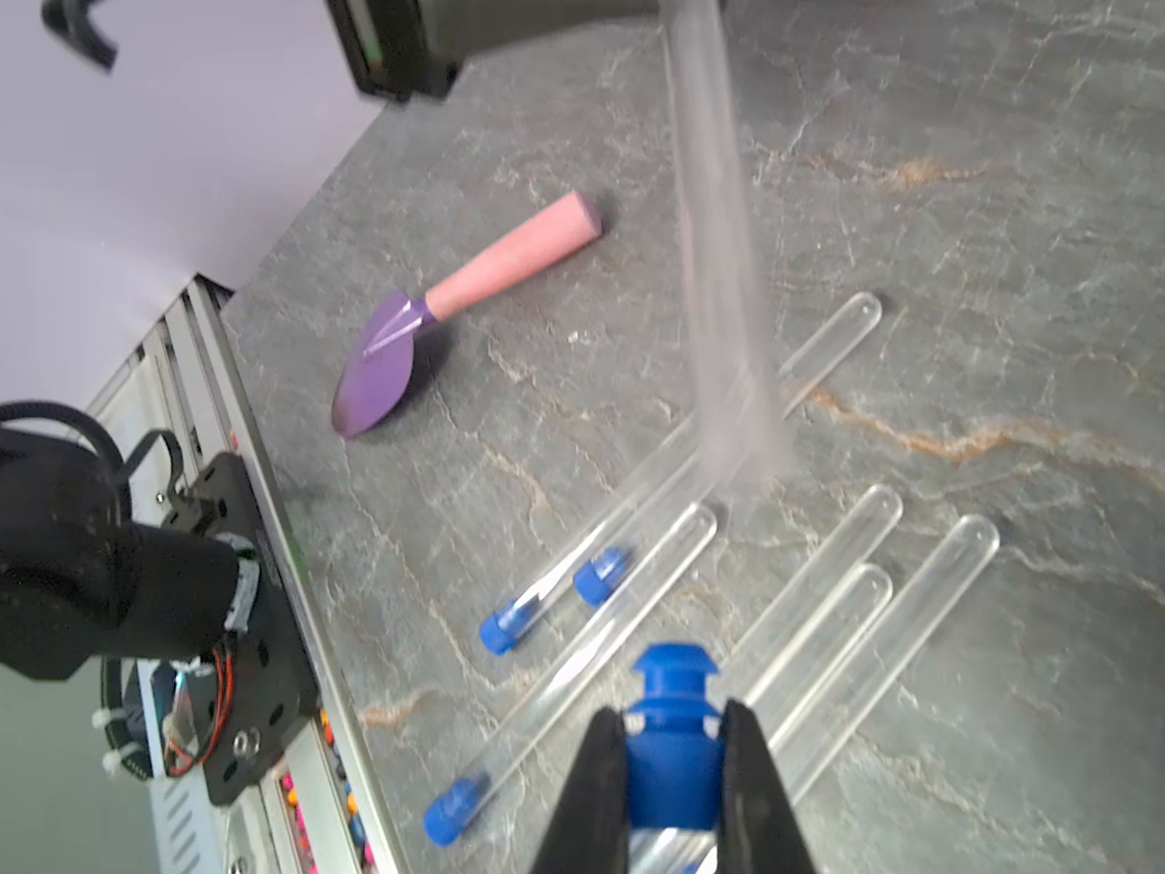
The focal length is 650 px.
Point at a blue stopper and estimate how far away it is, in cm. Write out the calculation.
Pixel: (672, 754)
Opposite edges: (628, 737), (712, 737)
Size in pixels = 712 - 628 = 84 px
Physical size: about 1.1 cm
Distance = focal length * physical size / size in pixels = 650 * 1.1 / 84 = 8.5 cm
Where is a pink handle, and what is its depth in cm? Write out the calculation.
Pixel: (563, 228)
Opposite edges: (430, 311), (594, 208)
Size in pixels = sqrt((594 - 430)^2 + (311 - 208)^2) = 194 px
Physical size: about 10.2 cm
Distance = focal length * physical size / size in pixels = 650 * 10.2 / 194 = 34.2 cm
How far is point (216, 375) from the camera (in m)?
0.493
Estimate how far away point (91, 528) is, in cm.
29.7
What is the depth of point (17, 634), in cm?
27.2
